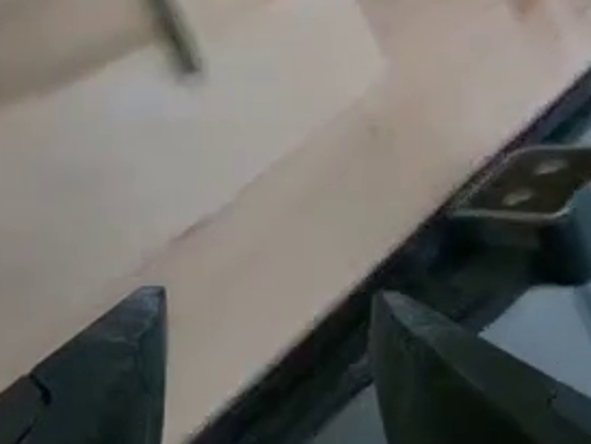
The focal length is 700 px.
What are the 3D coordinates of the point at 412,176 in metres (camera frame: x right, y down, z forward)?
(0.041, -0.016, 0.258)

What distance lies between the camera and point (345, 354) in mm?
239

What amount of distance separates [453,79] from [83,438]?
234 millimetres

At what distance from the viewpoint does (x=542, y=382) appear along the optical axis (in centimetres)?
7.8

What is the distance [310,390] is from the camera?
0.232 metres

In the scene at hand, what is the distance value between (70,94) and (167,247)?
52 mm

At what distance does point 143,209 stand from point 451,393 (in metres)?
0.134

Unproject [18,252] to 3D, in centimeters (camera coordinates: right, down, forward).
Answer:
(-7.4, 0.8, 18.0)

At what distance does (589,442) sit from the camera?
65 millimetres

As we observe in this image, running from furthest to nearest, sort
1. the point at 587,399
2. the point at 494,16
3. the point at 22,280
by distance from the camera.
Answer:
the point at 494,16 > the point at 22,280 > the point at 587,399

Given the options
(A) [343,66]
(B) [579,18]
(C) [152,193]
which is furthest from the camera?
(B) [579,18]

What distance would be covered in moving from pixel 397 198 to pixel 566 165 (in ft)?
0.183

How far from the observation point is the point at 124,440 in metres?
0.080

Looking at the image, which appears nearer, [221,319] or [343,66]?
[221,319]

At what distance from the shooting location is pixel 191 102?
210 millimetres

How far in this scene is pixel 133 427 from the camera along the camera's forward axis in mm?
84

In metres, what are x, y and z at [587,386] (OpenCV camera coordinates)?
(0.639, 0.363, 1.633)

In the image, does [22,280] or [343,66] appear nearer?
[22,280]

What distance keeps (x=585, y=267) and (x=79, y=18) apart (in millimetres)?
167

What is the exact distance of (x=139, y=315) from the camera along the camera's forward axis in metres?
0.095

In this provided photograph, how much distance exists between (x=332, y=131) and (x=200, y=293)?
0.237ft

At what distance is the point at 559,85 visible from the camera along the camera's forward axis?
0.305 metres

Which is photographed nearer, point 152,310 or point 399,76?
point 152,310
